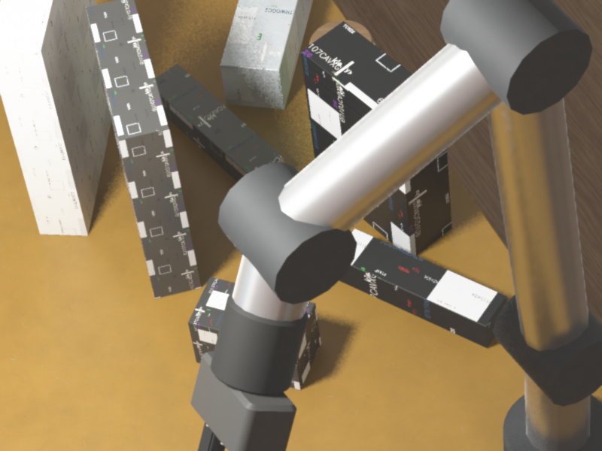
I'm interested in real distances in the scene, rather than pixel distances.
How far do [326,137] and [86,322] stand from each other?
0.330 metres

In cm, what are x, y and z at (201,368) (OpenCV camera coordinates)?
(-9.0, 13.0, 220.7)

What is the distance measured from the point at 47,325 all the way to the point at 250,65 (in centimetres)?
38.3

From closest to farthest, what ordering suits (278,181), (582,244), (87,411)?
(278,181) → (87,411) → (582,244)

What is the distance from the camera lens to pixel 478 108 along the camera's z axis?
78.44 inches

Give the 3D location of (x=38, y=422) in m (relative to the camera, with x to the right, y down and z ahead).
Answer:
(-0.277, 0.208, 2.575)

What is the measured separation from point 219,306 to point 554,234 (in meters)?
0.513

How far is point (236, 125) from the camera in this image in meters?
2.758

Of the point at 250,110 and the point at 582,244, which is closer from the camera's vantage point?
the point at 250,110

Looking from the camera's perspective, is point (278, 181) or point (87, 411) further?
point (87, 411)

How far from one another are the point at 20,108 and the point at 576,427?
669 millimetres

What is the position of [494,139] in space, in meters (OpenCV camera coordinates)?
(0.164, -0.073, 2.070)

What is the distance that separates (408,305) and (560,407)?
280 millimetres

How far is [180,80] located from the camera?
2808mm

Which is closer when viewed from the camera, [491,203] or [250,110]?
[250,110]

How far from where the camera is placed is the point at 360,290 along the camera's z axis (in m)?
2.643

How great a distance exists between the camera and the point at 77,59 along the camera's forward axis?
264.5cm

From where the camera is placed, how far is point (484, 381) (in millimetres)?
2557

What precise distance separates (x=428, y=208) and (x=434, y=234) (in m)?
0.050

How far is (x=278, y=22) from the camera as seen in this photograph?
9.211ft

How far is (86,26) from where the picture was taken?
2687 mm

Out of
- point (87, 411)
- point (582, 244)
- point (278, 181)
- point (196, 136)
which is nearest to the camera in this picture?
point (278, 181)

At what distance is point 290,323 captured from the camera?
212.9cm
